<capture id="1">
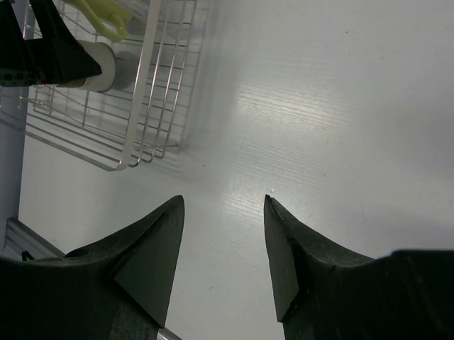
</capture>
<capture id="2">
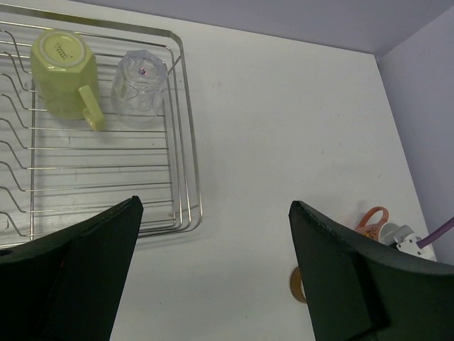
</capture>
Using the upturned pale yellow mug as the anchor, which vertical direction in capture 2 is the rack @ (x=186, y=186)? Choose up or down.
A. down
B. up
A. down
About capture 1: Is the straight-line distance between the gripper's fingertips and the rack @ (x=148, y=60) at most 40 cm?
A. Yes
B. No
A. Yes
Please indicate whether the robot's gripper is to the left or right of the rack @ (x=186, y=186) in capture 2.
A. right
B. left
A. right
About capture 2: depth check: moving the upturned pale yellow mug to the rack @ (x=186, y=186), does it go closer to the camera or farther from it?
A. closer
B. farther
B. farther
